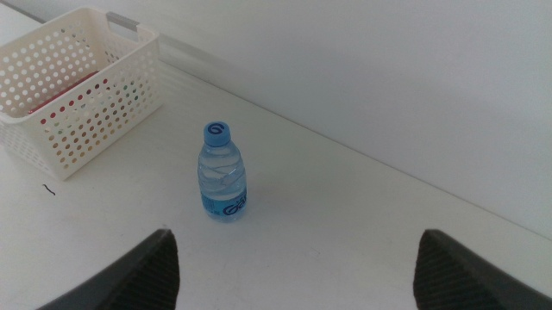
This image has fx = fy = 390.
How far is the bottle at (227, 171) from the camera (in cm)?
49.8
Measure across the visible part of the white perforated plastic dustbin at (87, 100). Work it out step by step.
True span ≈ 21.7 cm
Edge pixels: (34, 30), (117, 138)
Span in pixels = √((117 − 34)² + (138 − 30)²) = 136 px
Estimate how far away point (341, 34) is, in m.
0.556
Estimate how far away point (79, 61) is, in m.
0.735
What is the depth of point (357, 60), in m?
0.567
